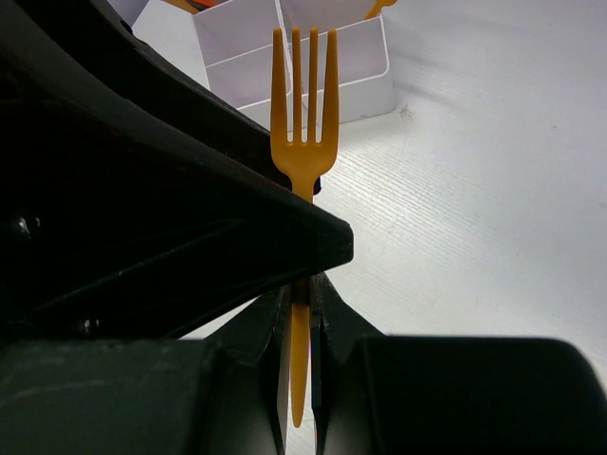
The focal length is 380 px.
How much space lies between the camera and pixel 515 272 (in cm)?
33.3

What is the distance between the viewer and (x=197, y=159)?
80 mm

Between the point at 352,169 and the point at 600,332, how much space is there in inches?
10.39

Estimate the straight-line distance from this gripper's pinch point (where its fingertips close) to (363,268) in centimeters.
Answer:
24.1

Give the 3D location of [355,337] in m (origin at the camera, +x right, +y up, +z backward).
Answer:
(0.012, -0.024, -0.079)

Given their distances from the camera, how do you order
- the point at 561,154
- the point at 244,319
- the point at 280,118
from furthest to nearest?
the point at 561,154, the point at 280,118, the point at 244,319

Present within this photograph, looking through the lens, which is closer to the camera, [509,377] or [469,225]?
[509,377]

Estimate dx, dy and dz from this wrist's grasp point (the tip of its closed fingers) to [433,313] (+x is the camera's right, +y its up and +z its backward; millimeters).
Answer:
(125, -61, -198)

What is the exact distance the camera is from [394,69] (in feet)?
1.386

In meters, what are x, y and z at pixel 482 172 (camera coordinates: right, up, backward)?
(0.178, 0.053, -0.363)

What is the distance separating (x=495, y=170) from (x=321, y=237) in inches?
12.59

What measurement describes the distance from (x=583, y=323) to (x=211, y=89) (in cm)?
41.4

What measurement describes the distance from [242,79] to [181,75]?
32.1 cm

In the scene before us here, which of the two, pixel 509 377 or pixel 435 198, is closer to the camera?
pixel 509 377

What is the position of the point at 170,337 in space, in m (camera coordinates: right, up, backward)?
(-0.035, -0.030, -0.100)

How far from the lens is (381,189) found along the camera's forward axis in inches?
15.51

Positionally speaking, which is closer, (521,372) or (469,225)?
(521,372)

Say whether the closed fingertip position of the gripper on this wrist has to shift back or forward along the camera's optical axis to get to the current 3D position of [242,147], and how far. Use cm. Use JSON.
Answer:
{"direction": "back", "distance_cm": 2.1}

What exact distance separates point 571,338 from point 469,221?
127mm

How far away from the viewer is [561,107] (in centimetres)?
35.2

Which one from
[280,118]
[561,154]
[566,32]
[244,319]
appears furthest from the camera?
[566,32]

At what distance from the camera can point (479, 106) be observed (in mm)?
379

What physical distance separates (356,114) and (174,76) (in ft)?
1.051

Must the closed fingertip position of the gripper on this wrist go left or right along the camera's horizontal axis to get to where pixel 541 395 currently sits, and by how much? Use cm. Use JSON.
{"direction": "right", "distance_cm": 2.0}

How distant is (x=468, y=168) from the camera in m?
0.369

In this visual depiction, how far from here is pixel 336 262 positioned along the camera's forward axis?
0.110 m

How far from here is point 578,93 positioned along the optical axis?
0.350 m
